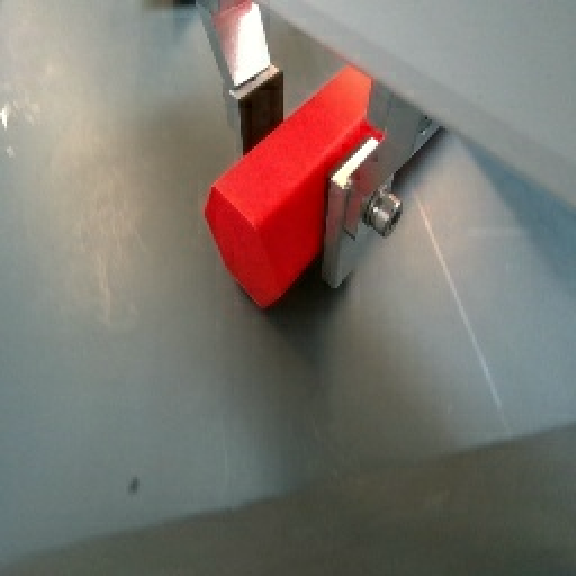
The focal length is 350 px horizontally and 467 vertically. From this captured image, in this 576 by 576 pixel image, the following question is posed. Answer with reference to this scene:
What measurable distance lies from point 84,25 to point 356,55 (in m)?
0.238

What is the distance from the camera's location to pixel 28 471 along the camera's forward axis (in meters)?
0.116

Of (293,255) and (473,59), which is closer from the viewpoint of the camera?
(473,59)

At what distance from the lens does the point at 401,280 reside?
0.147 metres

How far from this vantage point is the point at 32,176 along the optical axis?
6.90 inches

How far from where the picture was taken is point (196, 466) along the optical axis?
11.7 centimetres

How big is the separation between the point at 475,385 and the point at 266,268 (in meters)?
0.083

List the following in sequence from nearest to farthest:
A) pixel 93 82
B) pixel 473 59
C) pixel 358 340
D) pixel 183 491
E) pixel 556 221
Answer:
1. pixel 473 59
2. pixel 183 491
3. pixel 358 340
4. pixel 556 221
5. pixel 93 82

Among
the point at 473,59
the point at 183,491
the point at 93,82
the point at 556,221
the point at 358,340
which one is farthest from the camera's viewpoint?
the point at 93,82

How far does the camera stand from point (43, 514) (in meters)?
0.111

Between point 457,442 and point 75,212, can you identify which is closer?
point 457,442

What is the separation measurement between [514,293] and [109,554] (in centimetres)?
16.5

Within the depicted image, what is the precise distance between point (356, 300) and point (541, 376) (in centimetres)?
7.0

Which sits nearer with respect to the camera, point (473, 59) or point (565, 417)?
point (473, 59)

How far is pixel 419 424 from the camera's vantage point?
0.122 meters

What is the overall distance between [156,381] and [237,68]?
0.318 ft

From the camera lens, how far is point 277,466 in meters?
0.116

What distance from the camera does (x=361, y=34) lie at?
0.074 m

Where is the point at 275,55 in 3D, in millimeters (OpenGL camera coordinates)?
(-4, 109, -219)

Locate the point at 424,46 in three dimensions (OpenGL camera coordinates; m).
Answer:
(0.027, 0.034, -0.065)

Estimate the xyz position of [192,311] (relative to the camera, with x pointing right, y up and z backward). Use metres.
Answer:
(-0.036, -0.007, -0.142)

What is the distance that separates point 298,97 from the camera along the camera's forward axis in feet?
0.657

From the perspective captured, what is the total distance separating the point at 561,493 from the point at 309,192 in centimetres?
10.4
